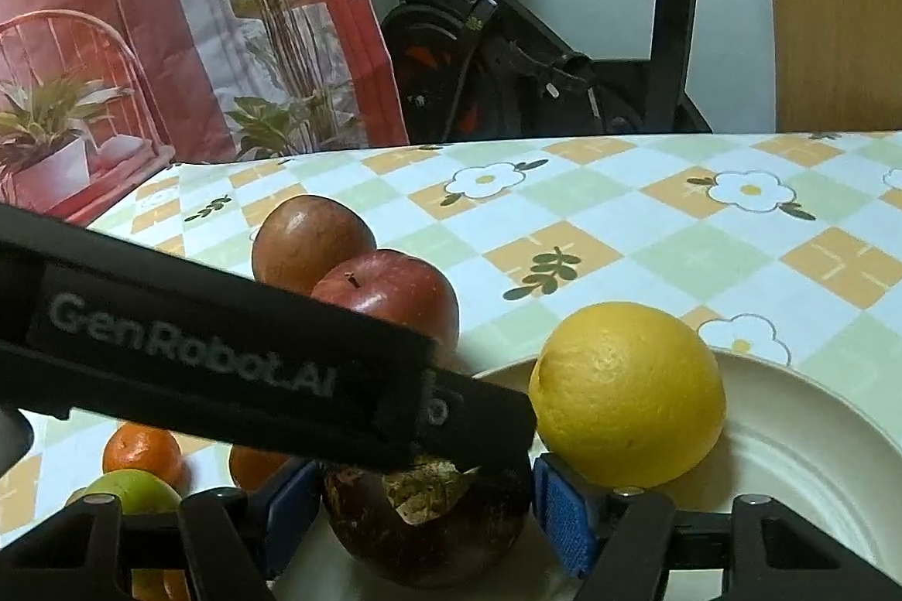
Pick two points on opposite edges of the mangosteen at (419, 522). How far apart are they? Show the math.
True size ≈ 4.4 cm
Edge pixels: (331, 522), (524, 522)
Size in pixels = 524 - 331 = 193 px
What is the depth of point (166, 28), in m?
0.831
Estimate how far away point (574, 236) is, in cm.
30.2
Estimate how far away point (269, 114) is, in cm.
101.6
